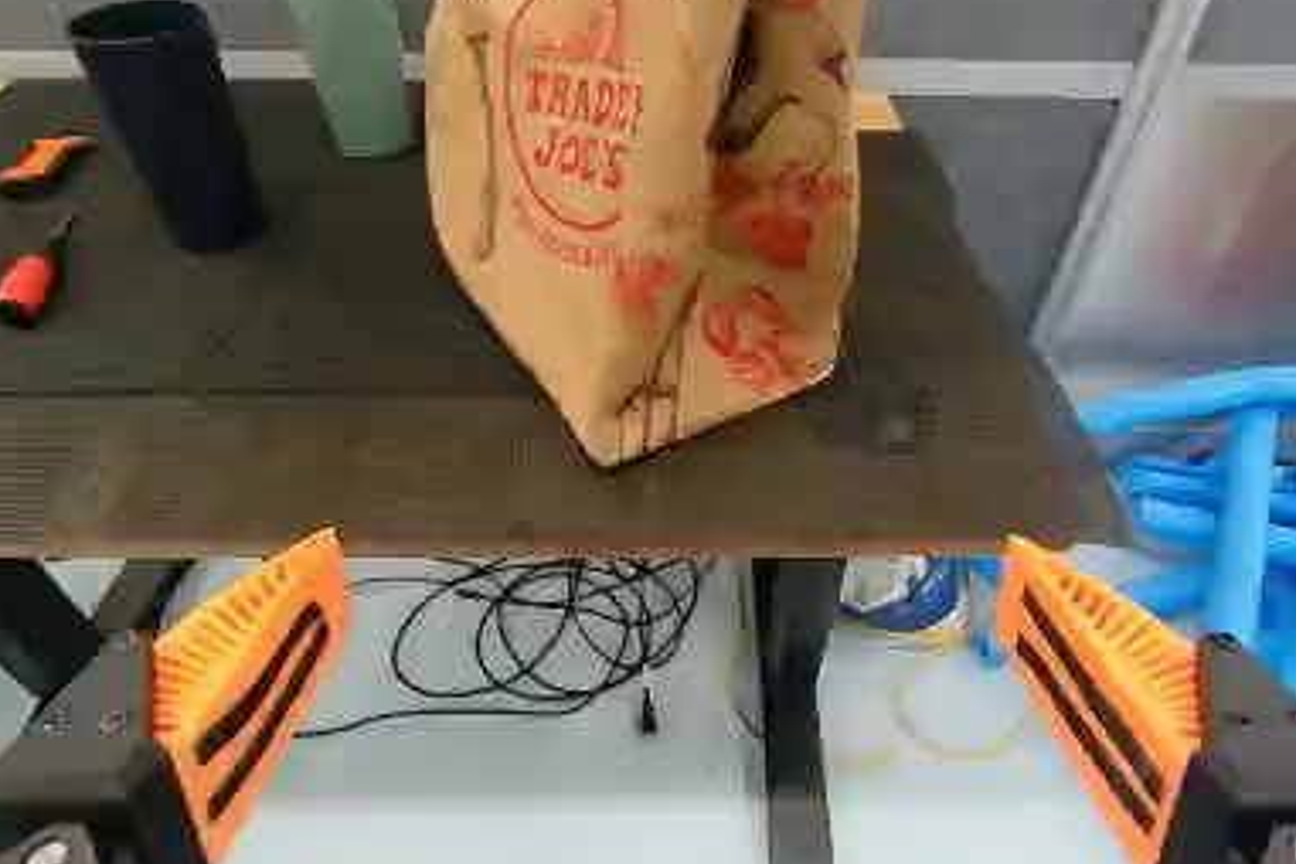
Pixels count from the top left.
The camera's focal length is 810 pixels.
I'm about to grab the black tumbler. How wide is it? approximately 7.8 cm
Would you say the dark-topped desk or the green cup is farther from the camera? the green cup
